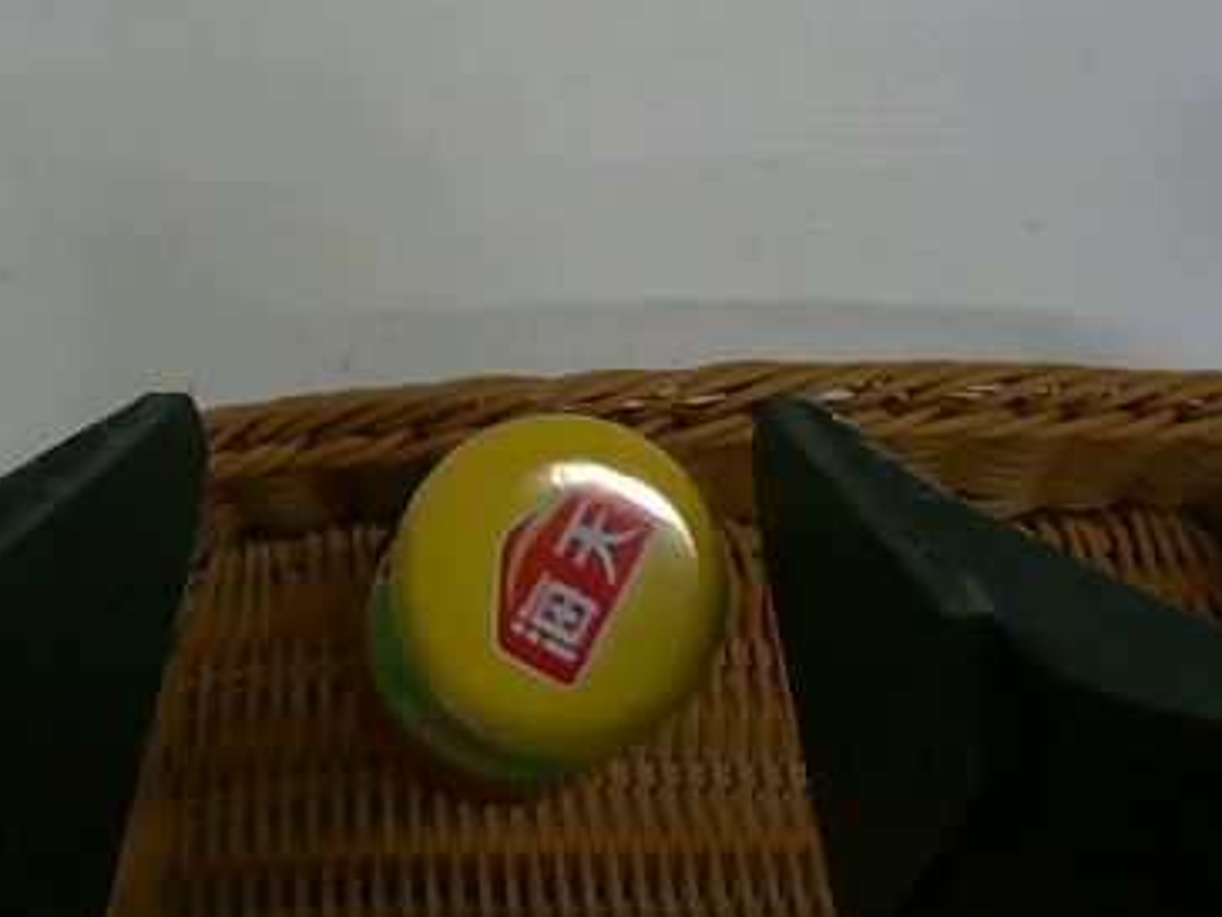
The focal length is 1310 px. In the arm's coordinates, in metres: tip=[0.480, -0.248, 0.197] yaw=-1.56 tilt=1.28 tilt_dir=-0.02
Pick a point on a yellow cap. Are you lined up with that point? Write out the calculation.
Yellow cap: pixel (555, 596)
Going straight down, the gripper lands at: (470, 426)
Gap right in the picture ≈ 0.008 m
Gap up in the picture ≈ -0.021 m
Picture right, in the arm's axes = (cos(yaw), sin(yaw)) = (cos(-1.56), sin(-1.56)) = (0.011, -1.000)
Picture up, in the arm's axes = (-sin(yaw), cos(yaw)) = (1.000, 0.011)
Move = gap right × picture right + gap up × picture up = 0.008 × (0.011, -1.000) + (-0.021) × (1.000, 0.011) = (-0.021, -0.008) m
New position = tip + move = (0.480, -0.248) + (-0.021, -0.008) = (0.459, -0.256) m
Length of the move = √((-0.021)² + (-0.008)²) = 0.022 m
Lined up (within 0.02 m)? 0.022 ≥ 0.02, so no
